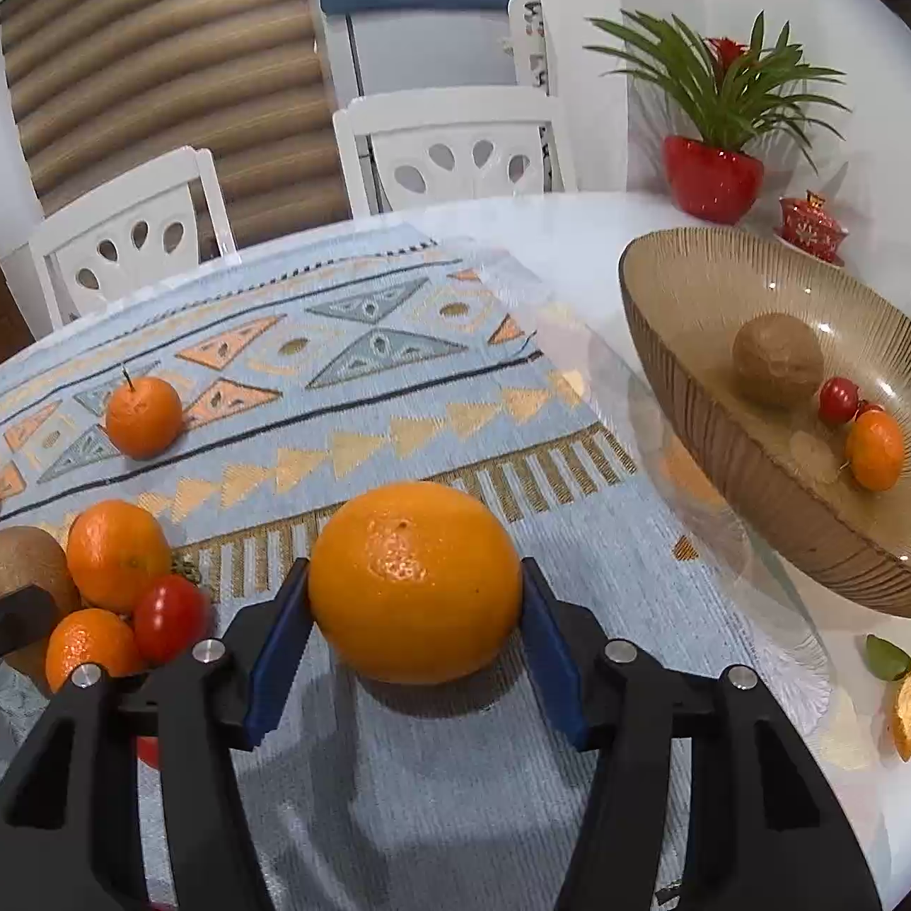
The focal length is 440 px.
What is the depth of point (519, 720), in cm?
10.7
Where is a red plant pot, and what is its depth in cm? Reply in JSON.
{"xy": [713, 176], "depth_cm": 37.8}
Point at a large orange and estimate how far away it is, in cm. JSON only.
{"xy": [416, 557], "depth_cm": 9.7}
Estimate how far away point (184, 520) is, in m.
0.176
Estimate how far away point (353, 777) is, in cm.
10.1
